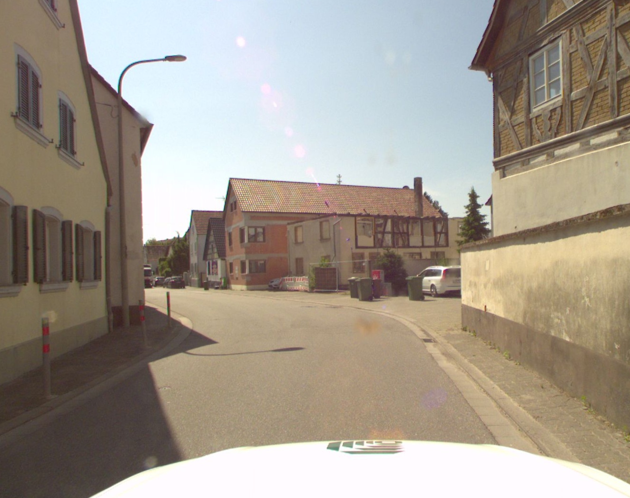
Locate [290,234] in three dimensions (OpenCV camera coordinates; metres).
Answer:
(-1.74, -1.09, 38.70)

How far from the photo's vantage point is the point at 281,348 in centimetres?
884

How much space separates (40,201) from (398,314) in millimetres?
10215

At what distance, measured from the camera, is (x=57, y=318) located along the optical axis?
931 centimetres

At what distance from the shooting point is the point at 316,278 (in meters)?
31.3

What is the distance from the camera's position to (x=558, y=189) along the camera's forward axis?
347 inches

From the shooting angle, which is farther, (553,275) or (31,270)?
(31,270)

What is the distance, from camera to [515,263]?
686 cm

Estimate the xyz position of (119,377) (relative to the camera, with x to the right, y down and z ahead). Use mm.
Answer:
(-2878, 1912, 7160)

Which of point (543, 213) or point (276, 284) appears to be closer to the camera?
point (543, 213)

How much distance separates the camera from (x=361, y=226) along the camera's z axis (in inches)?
1475

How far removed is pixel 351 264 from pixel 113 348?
23.5 m

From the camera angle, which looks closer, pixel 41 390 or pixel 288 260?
pixel 41 390

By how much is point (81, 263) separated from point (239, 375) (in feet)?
18.9

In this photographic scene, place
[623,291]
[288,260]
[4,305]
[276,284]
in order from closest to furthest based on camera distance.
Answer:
[623,291], [4,305], [276,284], [288,260]

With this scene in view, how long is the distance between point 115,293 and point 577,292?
498 inches

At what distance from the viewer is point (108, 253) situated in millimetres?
12967

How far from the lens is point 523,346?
632cm

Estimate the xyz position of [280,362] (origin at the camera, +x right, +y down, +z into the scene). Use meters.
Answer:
(-0.52, 1.83, 7.55)

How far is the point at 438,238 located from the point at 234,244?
19837 millimetres

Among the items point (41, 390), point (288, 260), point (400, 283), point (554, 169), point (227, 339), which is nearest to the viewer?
point (41, 390)

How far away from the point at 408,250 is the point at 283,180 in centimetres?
1782

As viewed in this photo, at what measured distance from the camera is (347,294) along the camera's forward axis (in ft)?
88.7
